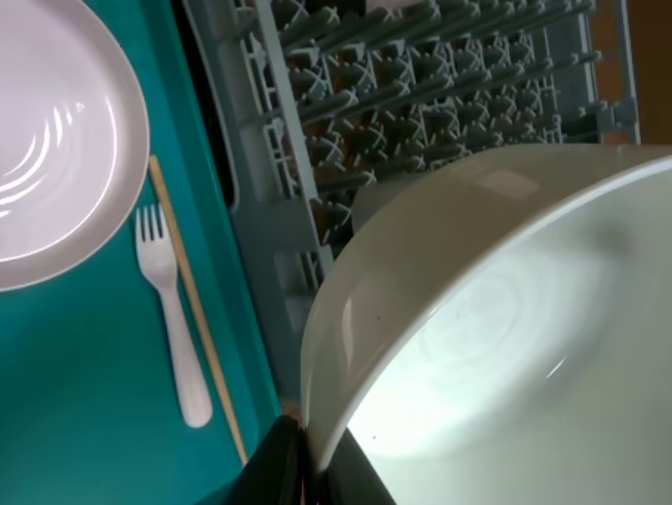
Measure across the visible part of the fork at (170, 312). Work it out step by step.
Physical size ≈ 15.9 cm
Edge pixels: (144, 208), (199, 427)
Size in pixels = √((199 - 144)² + (427 - 208)²) = 226 px
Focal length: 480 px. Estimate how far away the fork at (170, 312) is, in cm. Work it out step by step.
Distance from the camera = focal length · physical size / size in pixels = 480 · 15.9 / 226 = 33.8 cm
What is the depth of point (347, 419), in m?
0.074
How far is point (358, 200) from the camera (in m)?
0.383
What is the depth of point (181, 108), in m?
0.330
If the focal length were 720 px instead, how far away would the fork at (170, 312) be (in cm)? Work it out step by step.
Distance from the camera = focal length · physical size / size in pixels = 720 · 15.9 / 226 = 50.7 cm
